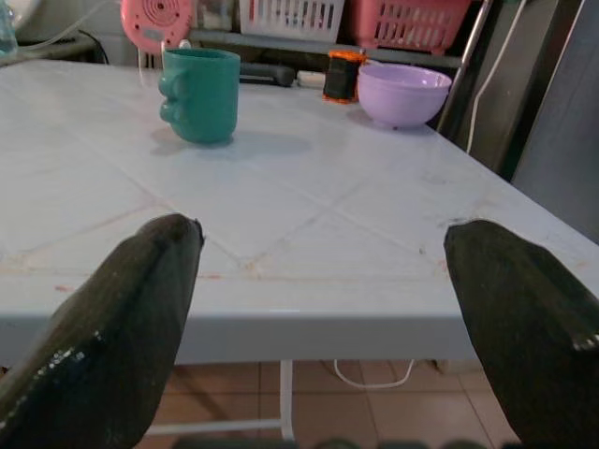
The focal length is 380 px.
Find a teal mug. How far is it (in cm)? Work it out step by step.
Location: (198, 84)
Endpoints: (162, 93), (237, 98)
Size in the image = sqrt((237 - 162)^2 + (98 - 93)^2) = 75 px
Physical size: about 7.8 cm
Distance from the camera = focal length * physical size / size in the image = 380 * 7.8 / 75 = 39.5 cm
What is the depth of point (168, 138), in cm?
43.3
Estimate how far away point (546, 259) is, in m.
0.07
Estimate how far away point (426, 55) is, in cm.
85.1
